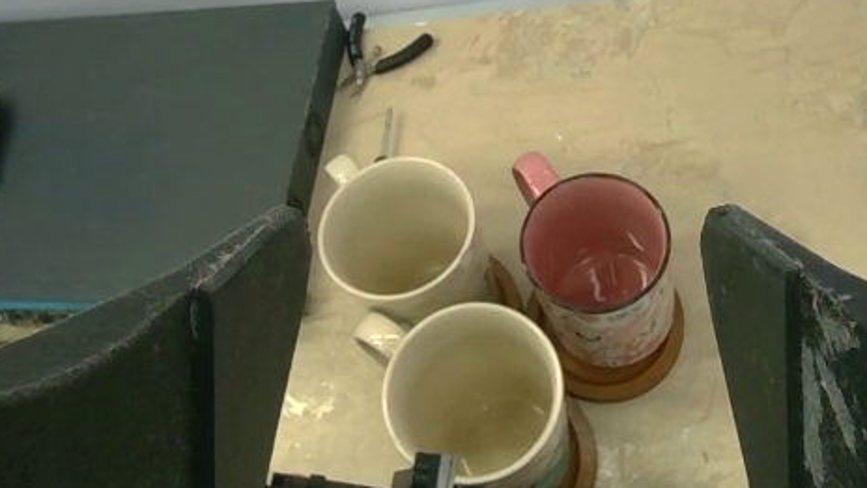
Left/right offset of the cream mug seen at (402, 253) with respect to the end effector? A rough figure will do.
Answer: left by 7cm
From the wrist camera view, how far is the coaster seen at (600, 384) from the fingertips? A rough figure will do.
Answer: approx. 42cm
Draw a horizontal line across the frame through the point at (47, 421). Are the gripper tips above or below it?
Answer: above
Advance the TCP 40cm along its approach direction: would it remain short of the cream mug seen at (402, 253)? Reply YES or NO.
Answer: NO
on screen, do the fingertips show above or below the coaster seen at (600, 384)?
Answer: above
